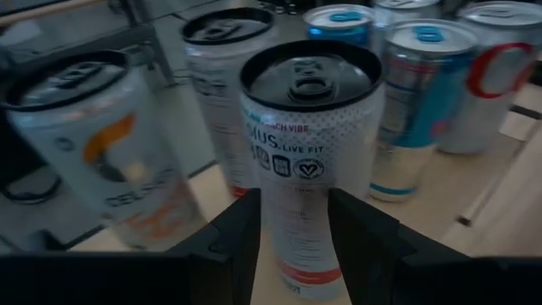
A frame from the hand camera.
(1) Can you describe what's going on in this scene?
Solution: Several drink cans stand on a light-coloured surface in a dim room, some with black rims and some with blue tabs. The dark fingers of a gripper reach in from the bottom, on either side of a pale can with a black top. The background is dark and blurry.
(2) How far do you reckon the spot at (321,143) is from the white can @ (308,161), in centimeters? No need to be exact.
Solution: 1 cm.
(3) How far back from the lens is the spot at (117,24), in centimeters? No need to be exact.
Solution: 217 cm.
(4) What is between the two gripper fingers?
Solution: A pale can with a black rim
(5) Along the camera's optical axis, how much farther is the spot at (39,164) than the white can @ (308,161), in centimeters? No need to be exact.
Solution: 173 cm.
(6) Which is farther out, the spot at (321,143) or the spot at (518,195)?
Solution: The spot at (518,195).
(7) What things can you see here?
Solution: Drink cans, dark gripper fingers, a light surface
